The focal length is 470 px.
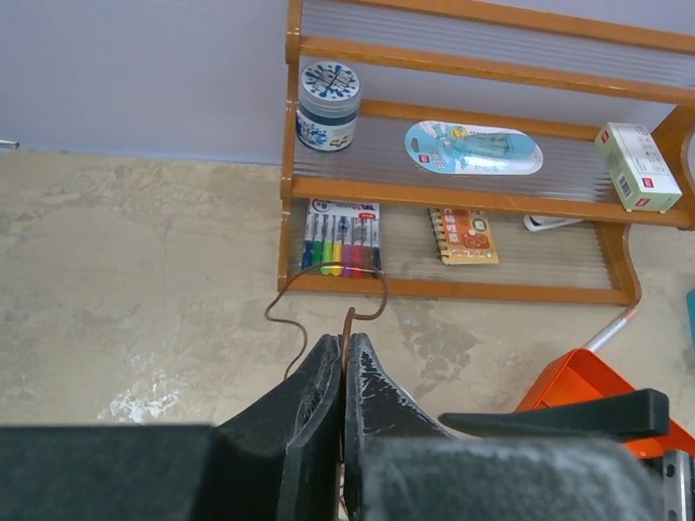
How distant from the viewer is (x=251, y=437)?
0.226ft

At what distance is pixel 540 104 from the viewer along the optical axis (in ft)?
1.891

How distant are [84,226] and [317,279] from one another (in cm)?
30.3

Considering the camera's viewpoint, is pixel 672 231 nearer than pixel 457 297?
No

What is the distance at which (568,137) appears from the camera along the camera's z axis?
1.884 ft

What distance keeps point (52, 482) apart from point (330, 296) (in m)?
0.566

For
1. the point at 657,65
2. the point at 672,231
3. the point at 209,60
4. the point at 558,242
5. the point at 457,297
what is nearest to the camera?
the point at 657,65

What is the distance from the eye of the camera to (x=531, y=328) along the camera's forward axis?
61.0cm

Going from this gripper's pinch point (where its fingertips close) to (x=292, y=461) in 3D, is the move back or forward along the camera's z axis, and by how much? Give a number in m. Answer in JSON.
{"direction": "back", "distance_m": 0.100}

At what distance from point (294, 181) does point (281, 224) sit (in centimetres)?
11.9

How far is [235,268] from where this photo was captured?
0.598 meters

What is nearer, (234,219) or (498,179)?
(498,179)

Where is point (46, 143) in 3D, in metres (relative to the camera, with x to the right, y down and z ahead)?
(-0.409, -0.159, 0.653)

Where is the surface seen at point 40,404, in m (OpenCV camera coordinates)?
(-0.317, 0.149, 0.494)

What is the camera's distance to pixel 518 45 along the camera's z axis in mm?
449

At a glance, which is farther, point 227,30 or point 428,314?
point 428,314

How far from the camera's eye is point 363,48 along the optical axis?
15.52 inches

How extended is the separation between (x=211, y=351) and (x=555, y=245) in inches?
19.82

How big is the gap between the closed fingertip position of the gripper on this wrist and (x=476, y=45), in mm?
394

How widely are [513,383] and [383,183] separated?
0.979ft

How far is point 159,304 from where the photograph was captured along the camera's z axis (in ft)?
1.848

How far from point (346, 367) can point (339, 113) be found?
39.2 cm

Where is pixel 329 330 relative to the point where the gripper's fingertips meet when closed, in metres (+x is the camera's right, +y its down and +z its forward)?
(-0.021, 0.059, 0.426)

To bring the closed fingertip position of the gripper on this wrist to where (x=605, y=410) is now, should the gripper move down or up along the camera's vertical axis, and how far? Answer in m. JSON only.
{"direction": "down", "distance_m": 0.050}

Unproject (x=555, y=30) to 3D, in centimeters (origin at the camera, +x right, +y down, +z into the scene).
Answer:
(20.8, -22.9, 45.5)

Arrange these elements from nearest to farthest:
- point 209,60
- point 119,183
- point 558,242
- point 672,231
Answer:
point 209,60 < point 119,183 < point 558,242 < point 672,231

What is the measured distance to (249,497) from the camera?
43 mm
